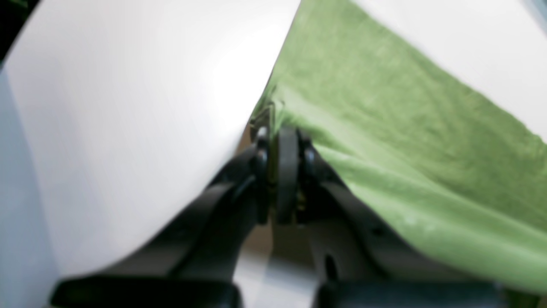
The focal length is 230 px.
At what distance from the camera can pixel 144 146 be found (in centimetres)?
21.3

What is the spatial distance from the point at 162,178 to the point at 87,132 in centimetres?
7.5

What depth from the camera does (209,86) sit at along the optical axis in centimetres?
23.0

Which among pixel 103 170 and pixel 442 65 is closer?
pixel 103 170

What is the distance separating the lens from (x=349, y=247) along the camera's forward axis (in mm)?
65

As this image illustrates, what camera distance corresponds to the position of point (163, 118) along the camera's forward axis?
0.715 ft

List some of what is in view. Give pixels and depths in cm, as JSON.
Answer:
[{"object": "t-shirt", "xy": [406, 141], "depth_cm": 25.4}]

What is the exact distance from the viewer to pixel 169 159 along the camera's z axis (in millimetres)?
217

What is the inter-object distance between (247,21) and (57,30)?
0.17 metres

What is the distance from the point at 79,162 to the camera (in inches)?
7.88

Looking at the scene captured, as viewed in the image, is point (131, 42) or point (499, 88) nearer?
point (131, 42)

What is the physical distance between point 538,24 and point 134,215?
597mm

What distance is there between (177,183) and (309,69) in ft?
0.57

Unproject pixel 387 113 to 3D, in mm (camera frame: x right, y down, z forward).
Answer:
(119, -47, 253)

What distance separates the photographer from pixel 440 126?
10.33 inches

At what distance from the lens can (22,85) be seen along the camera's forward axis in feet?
0.64

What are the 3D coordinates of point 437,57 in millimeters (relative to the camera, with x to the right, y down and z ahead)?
(202, -126, 292)
